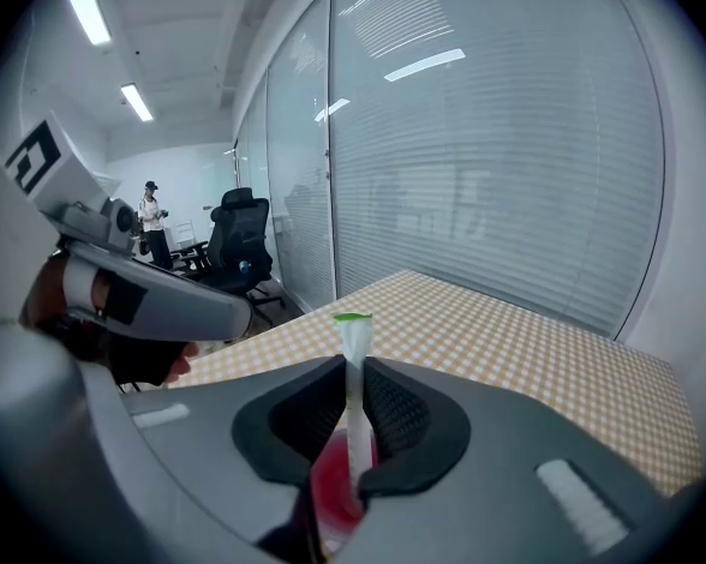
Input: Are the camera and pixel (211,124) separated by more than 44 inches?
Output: Yes
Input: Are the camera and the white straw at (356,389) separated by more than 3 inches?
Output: Yes
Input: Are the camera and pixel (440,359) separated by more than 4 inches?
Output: Yes
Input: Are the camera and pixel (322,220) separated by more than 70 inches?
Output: No
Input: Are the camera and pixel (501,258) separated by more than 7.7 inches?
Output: Yes
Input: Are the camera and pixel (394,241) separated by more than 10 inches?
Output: Yes
